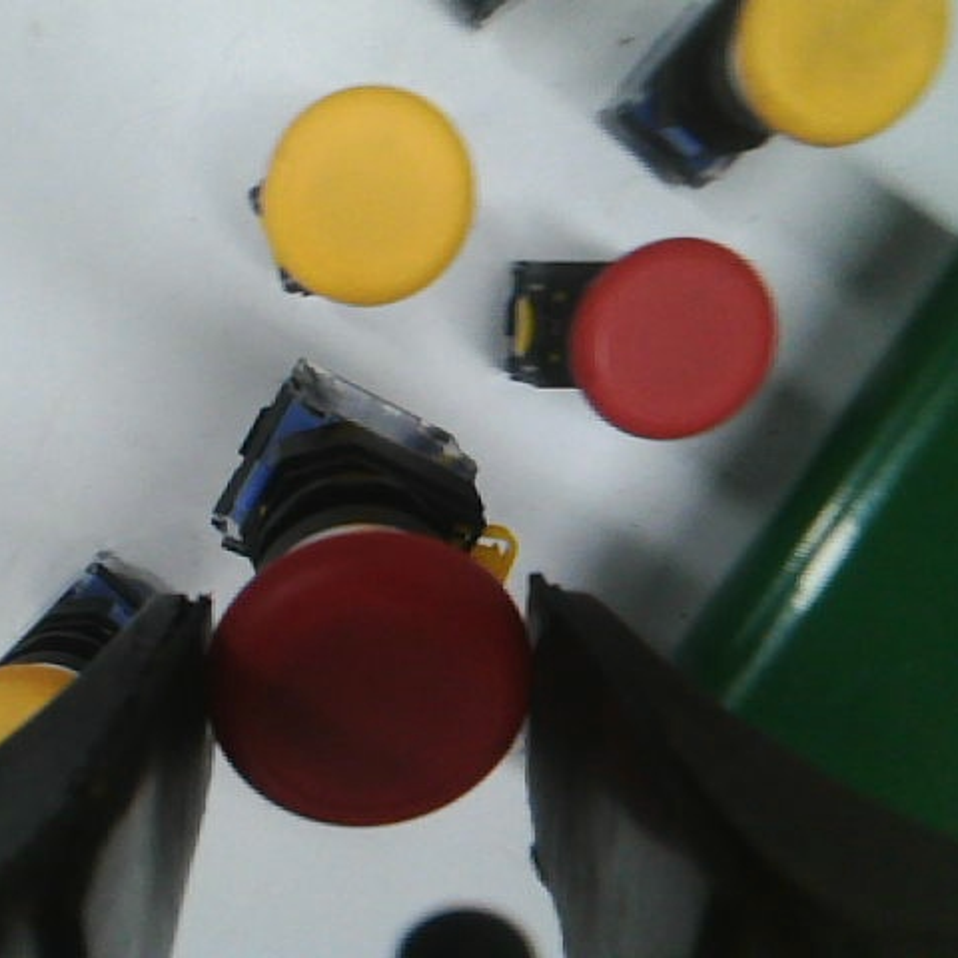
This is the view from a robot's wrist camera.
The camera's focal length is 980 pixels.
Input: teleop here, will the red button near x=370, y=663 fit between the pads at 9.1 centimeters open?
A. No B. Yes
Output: B. Yes
